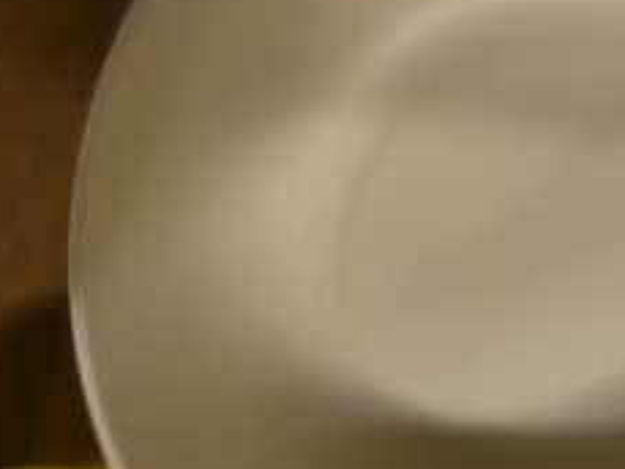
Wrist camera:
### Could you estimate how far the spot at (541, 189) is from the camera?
19.6 cm

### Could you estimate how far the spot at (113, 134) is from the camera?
16.7 cm

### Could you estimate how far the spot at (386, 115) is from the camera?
20.1 cm

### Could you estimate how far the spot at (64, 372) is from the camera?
21.7 cm

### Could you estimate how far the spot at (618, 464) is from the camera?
19.4 cm

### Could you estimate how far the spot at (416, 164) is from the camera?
20.0 cm

